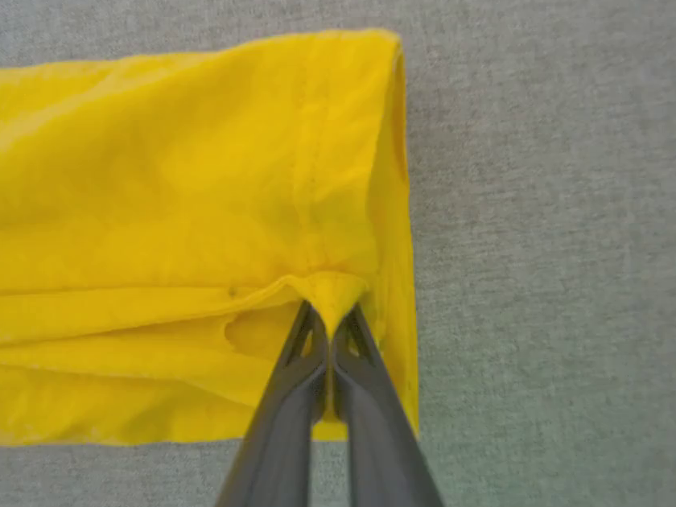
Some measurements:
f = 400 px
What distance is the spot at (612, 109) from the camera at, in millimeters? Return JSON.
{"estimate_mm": 104}
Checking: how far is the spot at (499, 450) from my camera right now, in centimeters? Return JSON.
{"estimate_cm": 10.4}
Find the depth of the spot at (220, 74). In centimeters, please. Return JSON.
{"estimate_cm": 8.7}
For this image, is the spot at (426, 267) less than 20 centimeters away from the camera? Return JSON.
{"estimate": true}
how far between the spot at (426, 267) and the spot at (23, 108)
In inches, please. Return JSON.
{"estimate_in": 4.4}
